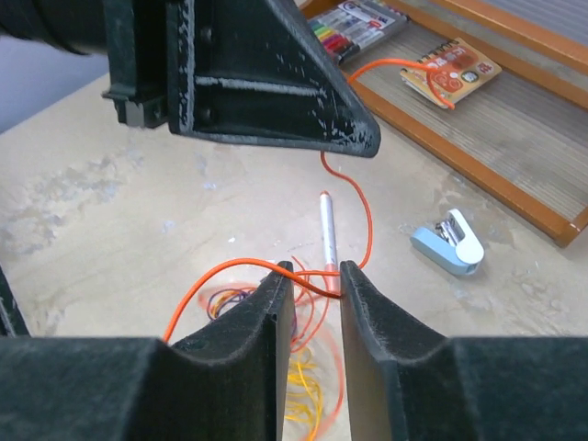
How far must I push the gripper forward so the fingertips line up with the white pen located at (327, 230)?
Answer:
7.2 in
